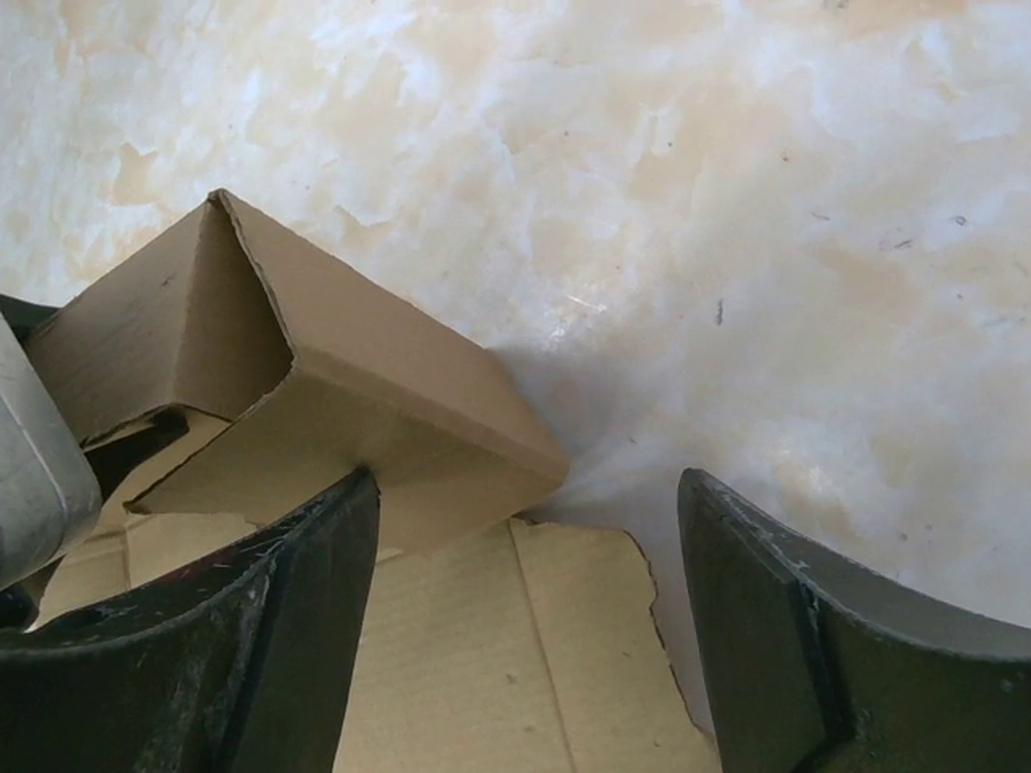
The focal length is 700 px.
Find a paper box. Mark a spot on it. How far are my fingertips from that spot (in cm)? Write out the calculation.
Where the fingertips would meet: pixel (528, 487), depth ≈ 14.9 cm
Paper box: pixel (236, 329), depth ≈ 13.1 cm
Ahead = object depth - fingertip depth = 13.1 - 14.9 = -1.8 cm
Right of the fingertips ≈ -5.5 cm
Down from the fingertips ≈ -3.2 cm
Total distance = sqrt(ahead^2 + right^2 + down^2) = sqrt((-1.8)^2 + (-5.5)^2 + (-3.2)^2) = 6.6 cm
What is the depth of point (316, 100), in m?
0.262
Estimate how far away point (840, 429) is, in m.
0.160
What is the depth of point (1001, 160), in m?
0.152
